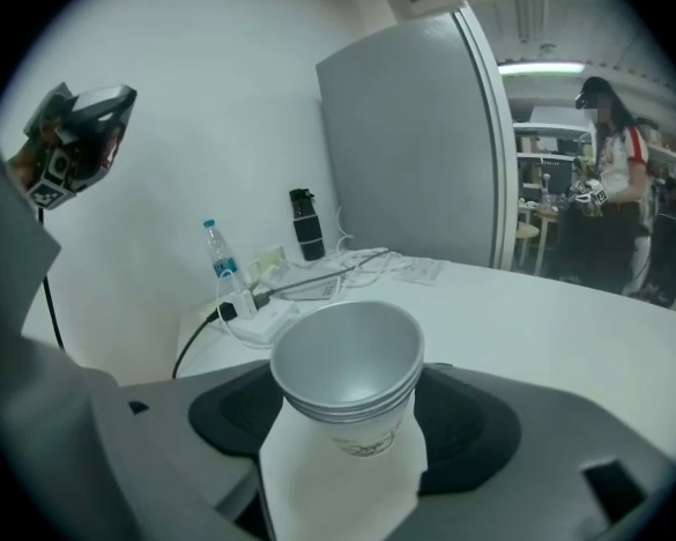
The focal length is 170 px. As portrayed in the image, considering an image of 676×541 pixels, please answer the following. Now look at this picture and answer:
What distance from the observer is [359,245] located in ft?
2.167

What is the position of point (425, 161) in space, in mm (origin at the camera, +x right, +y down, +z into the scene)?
(237, -304, 407)

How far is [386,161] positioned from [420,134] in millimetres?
124

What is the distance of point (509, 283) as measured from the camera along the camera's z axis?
10.58 inches

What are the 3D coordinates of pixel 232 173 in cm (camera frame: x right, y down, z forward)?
(-33.1, -30.2, 47.1)

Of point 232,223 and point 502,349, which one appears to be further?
point 232,223

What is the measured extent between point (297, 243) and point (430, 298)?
0.511m

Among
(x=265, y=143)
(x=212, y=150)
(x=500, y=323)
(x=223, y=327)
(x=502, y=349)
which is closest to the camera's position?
(x=502, y=349)

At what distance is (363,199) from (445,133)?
31.9 centimetres

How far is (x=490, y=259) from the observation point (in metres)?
0.389

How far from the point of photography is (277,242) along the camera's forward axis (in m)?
0.610

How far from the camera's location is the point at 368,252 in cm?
56.8

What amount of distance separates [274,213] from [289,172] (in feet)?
0.536

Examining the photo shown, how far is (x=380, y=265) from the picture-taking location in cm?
45.8

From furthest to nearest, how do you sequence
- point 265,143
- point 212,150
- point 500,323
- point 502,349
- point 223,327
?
point 265,143
point 212,150
point 223,327
point 500,323
point 502,349

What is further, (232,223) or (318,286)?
(232,223)

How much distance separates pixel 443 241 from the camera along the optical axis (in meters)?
0.463

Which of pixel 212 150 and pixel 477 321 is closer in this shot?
pixel 477 321

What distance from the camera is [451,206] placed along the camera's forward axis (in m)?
0.415

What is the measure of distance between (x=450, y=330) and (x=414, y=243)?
357 millimetres

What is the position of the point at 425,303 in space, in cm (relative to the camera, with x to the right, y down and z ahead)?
(15.6, 5.9, 28.8)

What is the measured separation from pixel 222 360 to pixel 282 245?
0.439m

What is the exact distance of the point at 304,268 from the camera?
1.665 ft
